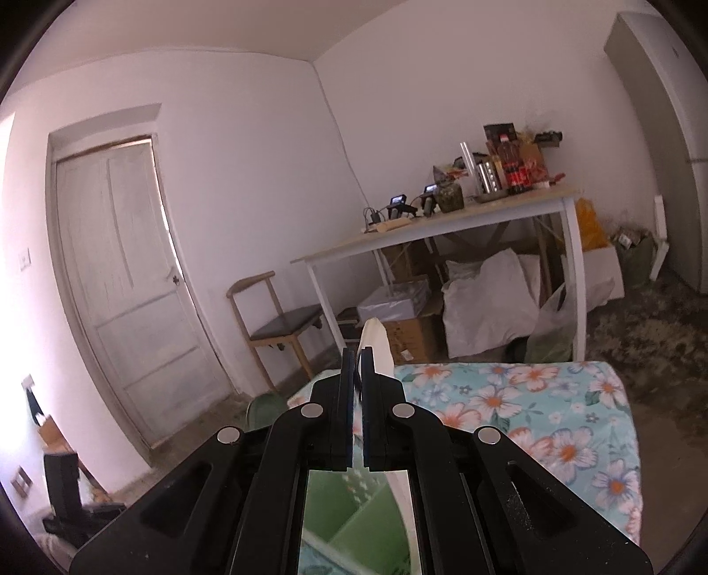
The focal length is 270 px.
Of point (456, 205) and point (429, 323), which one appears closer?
point (456, 205)

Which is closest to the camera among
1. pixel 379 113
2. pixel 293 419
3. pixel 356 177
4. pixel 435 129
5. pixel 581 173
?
pixel 293 419

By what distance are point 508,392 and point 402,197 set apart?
125.9 centimetres

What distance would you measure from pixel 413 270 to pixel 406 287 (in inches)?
15.73

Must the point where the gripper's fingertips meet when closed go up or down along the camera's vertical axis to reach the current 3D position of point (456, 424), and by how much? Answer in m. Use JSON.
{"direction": "down", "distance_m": 0.122}

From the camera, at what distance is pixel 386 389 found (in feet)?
0.30

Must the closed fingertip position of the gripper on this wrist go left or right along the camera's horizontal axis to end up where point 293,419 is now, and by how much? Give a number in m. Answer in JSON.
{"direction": "left", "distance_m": 0.021}

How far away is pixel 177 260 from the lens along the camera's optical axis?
146.1 centimetres

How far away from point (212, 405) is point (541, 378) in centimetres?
187.4

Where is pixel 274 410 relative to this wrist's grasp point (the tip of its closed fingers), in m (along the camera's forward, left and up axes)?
(0.089, 0.080, -0.070)

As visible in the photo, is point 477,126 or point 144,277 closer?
point 144,277

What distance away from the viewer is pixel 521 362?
103.4cm

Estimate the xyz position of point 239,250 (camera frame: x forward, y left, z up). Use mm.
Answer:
(1580, 770, 253)

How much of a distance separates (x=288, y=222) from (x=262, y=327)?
0.78 metres

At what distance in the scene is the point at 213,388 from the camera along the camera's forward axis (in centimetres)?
154.9

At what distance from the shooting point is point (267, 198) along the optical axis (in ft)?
5.74

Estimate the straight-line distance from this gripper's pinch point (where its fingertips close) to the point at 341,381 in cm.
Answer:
3.7

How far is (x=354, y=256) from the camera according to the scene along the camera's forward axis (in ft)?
7.44

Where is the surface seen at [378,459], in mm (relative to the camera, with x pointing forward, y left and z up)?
(64, -4, -46)

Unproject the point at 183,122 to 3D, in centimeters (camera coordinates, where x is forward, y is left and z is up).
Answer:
(130.3, 122.8, 116.0)

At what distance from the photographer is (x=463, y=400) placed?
30.9cm

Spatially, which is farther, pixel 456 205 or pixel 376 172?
pixel 376 172

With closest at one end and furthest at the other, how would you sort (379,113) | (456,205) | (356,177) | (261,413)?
(261,413), (456,205), (379,113), (356,177)

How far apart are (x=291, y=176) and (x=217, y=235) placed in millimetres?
764

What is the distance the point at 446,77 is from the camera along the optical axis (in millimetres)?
1520

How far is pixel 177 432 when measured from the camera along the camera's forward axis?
127.7cm

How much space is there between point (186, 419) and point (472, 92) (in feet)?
9.87
